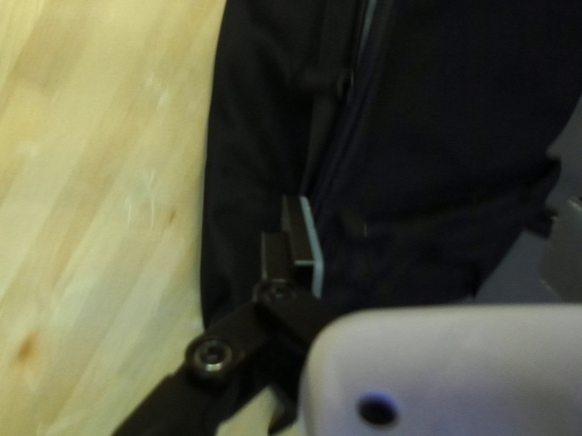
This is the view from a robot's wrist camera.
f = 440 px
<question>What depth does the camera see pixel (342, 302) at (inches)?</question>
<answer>15.2 in.</answer>
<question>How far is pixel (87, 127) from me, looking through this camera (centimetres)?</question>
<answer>27.2 cm.</answer>
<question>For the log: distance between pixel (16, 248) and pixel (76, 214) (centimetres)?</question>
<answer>4.3 cm.</answer>
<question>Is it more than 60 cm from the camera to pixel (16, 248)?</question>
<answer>No.</answer>
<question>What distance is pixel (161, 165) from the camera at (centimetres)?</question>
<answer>31.3 cm.</answer>
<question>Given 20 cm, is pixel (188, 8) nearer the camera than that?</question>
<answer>No.</answer>
